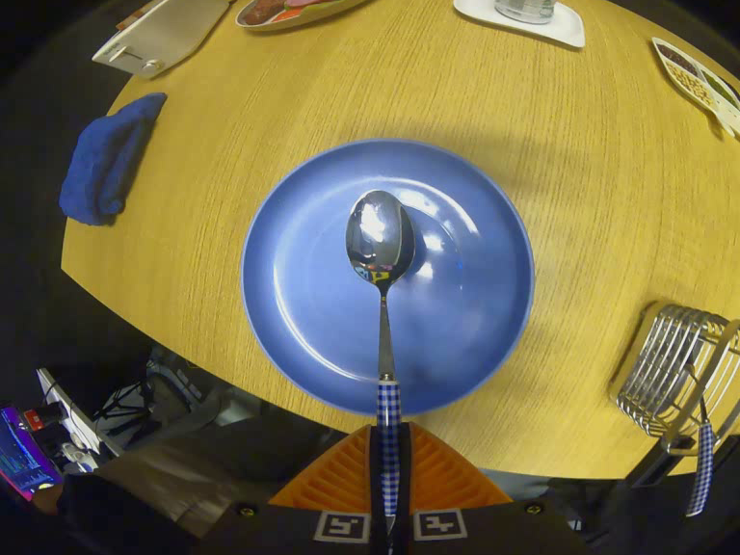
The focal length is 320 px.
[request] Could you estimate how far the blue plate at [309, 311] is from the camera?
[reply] About 23.7 cm.
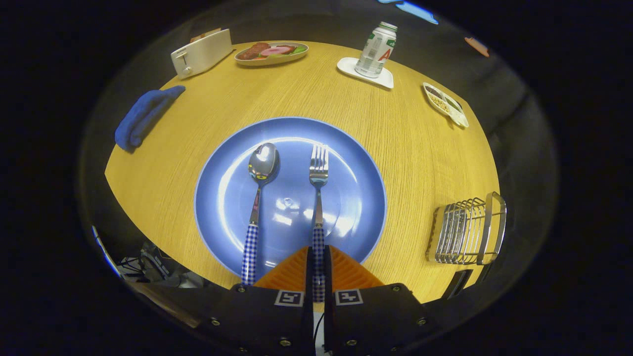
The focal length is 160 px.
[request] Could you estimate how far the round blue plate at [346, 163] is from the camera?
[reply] About 19.2 cm.
